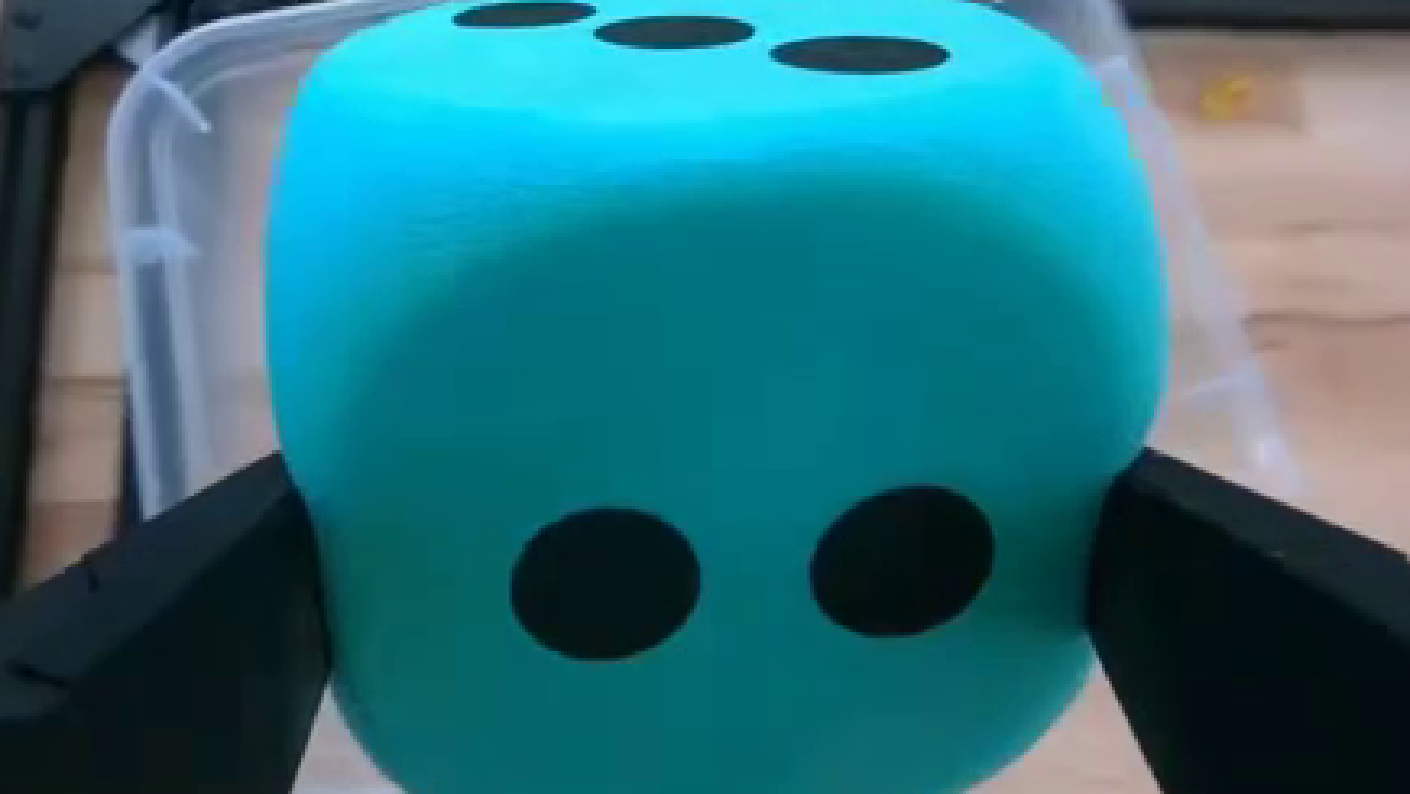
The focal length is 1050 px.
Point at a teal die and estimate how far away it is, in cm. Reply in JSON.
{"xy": [714, 270], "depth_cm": 7.7}
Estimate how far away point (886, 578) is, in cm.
8.8
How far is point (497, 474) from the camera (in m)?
0.08
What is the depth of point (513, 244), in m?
0.08
